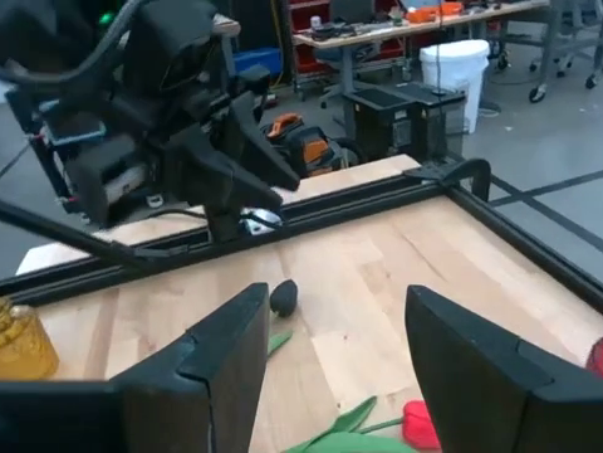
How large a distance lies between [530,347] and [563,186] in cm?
257.7

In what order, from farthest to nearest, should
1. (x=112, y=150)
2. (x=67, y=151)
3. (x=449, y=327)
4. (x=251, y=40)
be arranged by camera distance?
(x=251, y=40)
(x=67, y=151)
(x=112, y=150)
(x=449, y=327)

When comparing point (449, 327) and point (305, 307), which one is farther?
point (305, 307)

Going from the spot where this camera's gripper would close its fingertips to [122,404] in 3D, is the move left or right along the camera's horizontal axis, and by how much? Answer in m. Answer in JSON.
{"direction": "left", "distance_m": 0.026}

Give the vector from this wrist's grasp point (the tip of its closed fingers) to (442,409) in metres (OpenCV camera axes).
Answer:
(0.019, 0.019, -0.025)

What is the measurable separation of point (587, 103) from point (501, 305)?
3.539 metres

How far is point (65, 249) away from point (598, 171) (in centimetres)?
265.4

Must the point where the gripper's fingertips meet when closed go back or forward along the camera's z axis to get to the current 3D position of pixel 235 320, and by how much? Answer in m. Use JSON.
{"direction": "back", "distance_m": 0.029}

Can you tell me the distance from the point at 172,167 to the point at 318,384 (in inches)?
10.55

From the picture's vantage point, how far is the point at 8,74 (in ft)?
0.794

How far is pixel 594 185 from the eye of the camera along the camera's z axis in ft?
7.159

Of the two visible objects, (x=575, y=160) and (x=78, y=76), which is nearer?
(x=78, y=76)

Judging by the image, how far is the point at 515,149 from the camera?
2.688 meters

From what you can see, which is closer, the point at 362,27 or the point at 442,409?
the point at 442,409

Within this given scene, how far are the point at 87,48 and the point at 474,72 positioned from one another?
291.5 centimetres

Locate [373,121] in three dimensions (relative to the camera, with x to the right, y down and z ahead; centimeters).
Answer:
(39.2, -57.1, 221.2)

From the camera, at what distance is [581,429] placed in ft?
0.160

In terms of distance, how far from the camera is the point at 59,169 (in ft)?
8.353

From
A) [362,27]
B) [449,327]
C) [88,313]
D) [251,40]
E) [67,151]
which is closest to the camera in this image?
[449,327]

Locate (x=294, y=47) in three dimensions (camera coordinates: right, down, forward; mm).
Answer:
(-69, -1770, 4012)

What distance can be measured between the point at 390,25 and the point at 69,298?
3.058 meters

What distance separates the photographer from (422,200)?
682 millimetres

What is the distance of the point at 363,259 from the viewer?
0.571 m

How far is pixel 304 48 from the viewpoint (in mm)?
4105

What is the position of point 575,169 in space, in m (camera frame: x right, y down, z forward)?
(1.605, -0.335, 2.353)

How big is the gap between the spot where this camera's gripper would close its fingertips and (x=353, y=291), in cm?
41.9

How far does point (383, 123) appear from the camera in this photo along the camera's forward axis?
2165 mm
